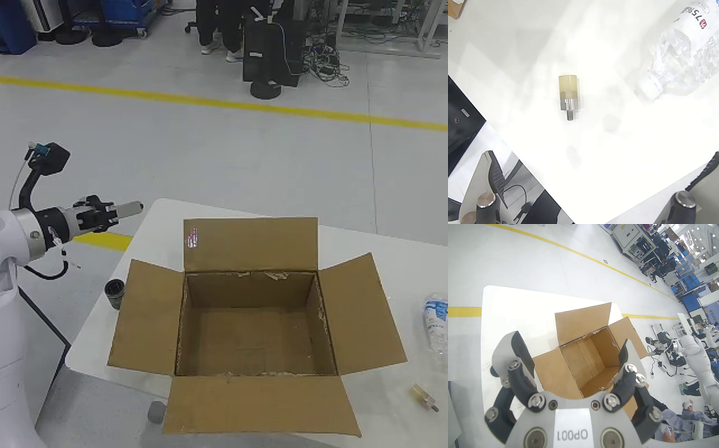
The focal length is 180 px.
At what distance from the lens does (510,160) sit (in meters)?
0.618

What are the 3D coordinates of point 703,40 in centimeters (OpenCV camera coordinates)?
(12.7, -7.5, 19.2)

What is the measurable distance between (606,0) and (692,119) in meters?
0.202

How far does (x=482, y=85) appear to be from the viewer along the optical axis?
0.296 meters

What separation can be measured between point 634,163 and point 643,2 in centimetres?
22.7

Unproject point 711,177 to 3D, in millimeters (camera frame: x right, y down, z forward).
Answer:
(62, 32, 81)

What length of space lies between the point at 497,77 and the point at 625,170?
252mm

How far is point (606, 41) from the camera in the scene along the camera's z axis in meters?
0.258

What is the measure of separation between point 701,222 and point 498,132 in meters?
0.301

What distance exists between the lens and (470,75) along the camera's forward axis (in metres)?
0.297

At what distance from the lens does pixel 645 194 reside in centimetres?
26.8

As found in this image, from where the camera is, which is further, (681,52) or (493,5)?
(493,5)

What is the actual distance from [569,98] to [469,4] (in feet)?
0.736

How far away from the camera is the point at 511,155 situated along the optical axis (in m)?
0.608

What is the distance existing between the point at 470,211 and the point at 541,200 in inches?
25.22

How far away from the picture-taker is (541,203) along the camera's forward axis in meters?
0.630

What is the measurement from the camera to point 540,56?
275mm

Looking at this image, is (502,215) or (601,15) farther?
(601,15)

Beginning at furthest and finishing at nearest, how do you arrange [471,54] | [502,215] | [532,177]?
[532,177]
[471,54]
[502,215]

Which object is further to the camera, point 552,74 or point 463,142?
point 463,142

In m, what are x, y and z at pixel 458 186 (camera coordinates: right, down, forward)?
(-0.468, 0.281, 0.619)

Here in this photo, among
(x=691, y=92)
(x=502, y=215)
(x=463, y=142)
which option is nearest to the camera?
(x=502, y=215)

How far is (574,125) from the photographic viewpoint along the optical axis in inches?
10.91
